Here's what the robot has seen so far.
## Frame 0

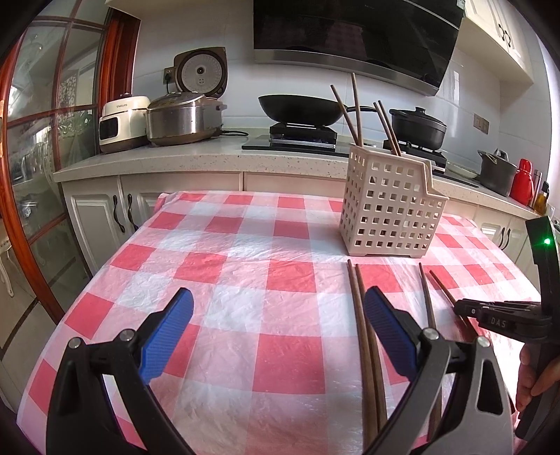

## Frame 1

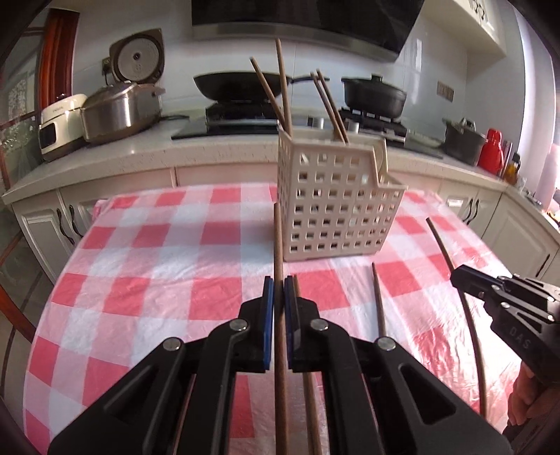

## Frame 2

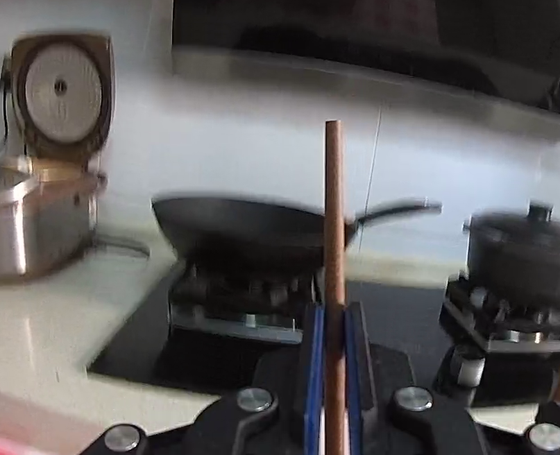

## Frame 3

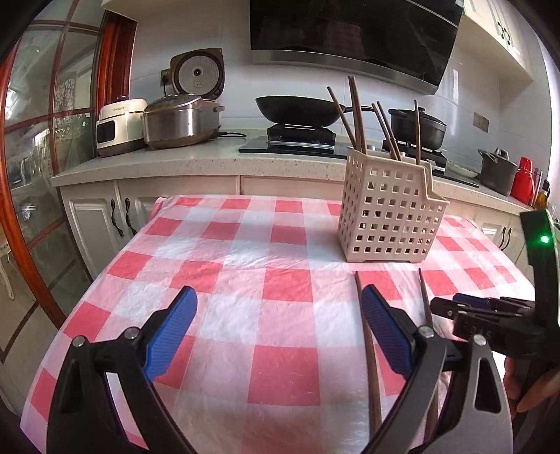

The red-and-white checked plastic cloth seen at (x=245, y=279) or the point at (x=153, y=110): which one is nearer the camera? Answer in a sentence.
The red-and-white checked plastic cloth seen at (x=245, y=279) is in front.

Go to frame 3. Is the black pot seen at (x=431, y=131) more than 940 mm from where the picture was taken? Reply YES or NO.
NO

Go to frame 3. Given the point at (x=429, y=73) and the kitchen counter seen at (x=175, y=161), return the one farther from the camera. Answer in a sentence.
The point at (x=429, y=73) is farther.

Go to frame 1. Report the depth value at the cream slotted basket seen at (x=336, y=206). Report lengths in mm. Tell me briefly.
Roughly 225 mm from the viewpoint.

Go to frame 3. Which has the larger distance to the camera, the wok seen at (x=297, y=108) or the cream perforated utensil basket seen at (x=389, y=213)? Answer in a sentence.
The wok is further away.

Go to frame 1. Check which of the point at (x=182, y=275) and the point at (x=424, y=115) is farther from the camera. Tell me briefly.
The point at (x=424, y=115).

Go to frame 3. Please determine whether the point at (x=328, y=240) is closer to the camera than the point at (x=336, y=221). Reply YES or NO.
YES

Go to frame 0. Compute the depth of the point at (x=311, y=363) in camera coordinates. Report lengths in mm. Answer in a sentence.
The depth is 155 mm.

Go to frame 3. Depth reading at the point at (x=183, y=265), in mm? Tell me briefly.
Somewhere near 267 mm.

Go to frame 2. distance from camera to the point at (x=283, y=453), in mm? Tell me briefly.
Looks like 70 mm.

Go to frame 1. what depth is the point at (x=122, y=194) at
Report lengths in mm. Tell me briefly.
Close to 394 mm.

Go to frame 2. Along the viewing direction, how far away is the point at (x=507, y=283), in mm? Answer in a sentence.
The camera is 590 mm from the point at (x=507, y=283).

